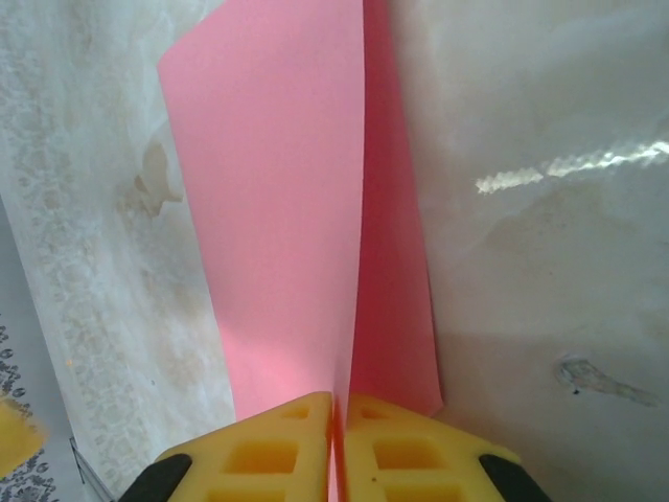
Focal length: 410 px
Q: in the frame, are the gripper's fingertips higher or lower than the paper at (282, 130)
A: lower
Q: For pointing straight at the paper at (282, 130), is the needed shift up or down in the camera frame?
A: up
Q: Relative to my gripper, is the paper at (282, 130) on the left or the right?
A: left
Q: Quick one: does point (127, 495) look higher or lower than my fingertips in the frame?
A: lower
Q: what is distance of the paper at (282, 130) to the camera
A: about 0.10 meters
